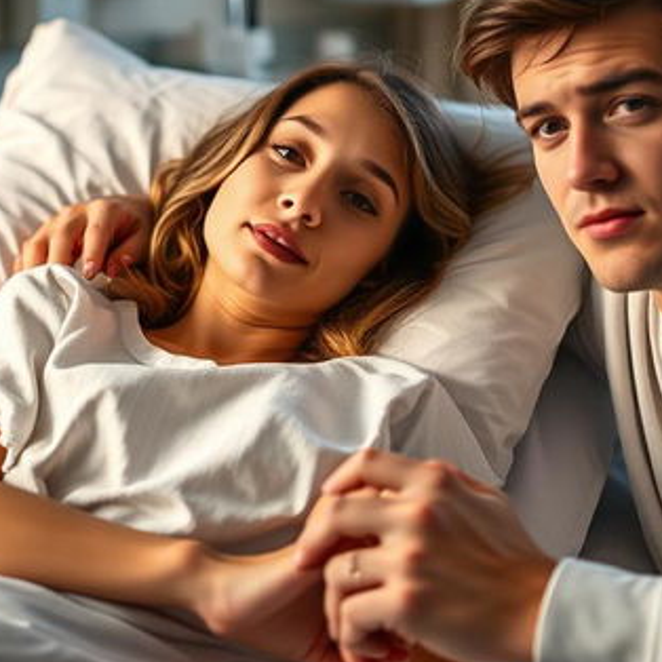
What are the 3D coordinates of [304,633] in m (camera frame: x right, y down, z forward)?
(-0.02, 0.24, 1.22)

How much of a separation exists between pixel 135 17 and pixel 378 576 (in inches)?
82.3

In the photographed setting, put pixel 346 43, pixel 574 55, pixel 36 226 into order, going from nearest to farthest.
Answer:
pixel 574 55 < pixel 36 226 < pixel 346 43

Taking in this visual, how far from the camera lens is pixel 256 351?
1575 millimetres

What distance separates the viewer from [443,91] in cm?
339

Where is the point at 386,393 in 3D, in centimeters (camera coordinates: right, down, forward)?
(5, 6, 140)

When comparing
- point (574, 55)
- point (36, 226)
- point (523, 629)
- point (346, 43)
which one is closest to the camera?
point (523, 629)

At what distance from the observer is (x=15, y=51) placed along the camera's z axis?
9.11 ft

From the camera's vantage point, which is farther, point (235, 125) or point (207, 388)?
point (235, 125)

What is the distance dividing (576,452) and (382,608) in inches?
22.1

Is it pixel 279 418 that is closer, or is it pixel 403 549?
pixel 403 549

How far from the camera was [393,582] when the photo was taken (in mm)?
1048

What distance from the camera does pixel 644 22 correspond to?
124 cm

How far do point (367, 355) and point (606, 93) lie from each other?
1.34 feet

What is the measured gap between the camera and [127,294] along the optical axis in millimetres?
1619

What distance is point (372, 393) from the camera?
141 centimetres

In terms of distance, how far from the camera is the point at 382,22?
3569mm

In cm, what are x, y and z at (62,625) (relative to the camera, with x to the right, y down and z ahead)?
(-22, 24, 125)

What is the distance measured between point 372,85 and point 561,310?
0.32 m

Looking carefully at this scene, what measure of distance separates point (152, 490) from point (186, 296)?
0.37m

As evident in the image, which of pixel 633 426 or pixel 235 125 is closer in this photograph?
pixel 633 426

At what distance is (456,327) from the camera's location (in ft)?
4.97

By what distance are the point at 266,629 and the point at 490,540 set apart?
238 mm
